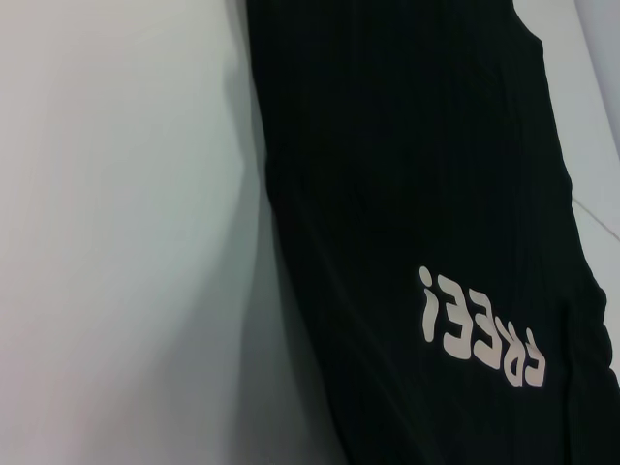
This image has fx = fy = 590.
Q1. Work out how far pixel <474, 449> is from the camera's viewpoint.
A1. That's 13.8 inches.

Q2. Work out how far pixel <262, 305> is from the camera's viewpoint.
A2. That's 10.1 inches.

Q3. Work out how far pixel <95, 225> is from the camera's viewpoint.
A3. That's 8.1 inches.

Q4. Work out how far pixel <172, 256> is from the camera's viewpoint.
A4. That's 9.0 inches.

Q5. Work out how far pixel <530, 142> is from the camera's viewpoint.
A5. That's 24.1 inches.

